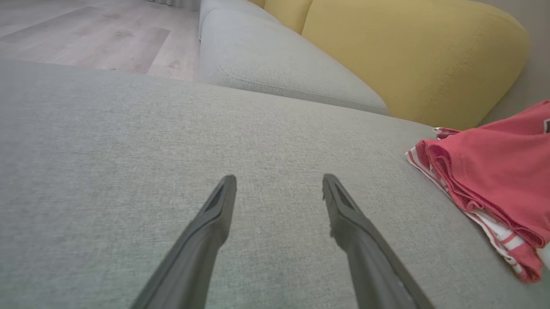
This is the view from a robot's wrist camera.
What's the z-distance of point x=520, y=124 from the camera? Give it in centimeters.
24.1

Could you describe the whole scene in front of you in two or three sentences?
I'm looking across a flat grey upholstered surface, with the two dark fingers of my gripper reaching in from the bottom. A bundle of red and white fabric lies on the right, and there are yellow and grey cushioned parts behind it. Pale wood-look flooring is visible at the top left.

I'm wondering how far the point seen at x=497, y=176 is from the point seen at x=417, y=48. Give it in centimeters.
60.7

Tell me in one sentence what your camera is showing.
My camera shows my two gripper fingers over a grey fabric sofa, with yellow cushions behind and a folded red and white cloth item at the right.

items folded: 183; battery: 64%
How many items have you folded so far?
I have folded 183 items so far.

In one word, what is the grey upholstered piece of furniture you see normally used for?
Sitting

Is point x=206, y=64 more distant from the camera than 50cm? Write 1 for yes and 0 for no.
1

